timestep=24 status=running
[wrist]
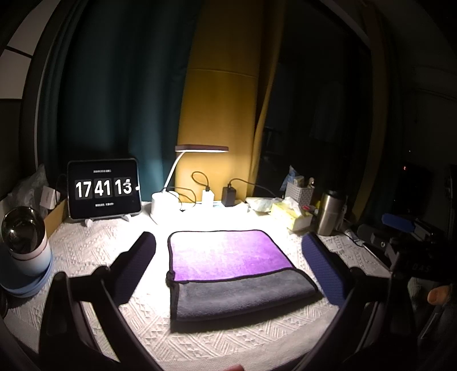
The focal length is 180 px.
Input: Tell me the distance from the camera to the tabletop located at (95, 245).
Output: 32.6 centimetres.
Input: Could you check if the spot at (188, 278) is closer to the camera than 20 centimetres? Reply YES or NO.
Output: NO.
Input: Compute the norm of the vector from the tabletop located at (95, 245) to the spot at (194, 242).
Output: 27.3 centimetres.
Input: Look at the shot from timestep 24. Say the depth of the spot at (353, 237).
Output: 51.1 centimetres.
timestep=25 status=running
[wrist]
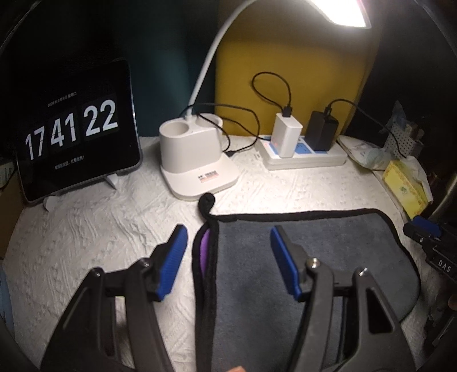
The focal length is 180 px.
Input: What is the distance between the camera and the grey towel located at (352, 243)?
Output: 17.7 centimetres.
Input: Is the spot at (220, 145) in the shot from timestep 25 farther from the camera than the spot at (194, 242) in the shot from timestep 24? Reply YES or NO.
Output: NO.
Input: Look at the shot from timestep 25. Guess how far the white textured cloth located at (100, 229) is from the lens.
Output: 17.1 centimetres.
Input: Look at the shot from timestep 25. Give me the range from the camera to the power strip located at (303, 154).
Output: 27.9 centimetres.
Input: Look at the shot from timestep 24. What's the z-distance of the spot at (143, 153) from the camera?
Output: 52.6 centimetres.
